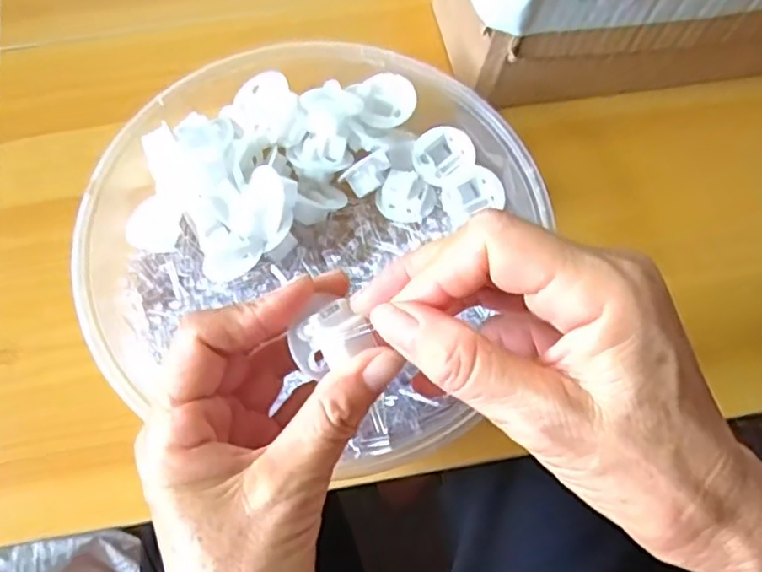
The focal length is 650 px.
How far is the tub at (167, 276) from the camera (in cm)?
33.1
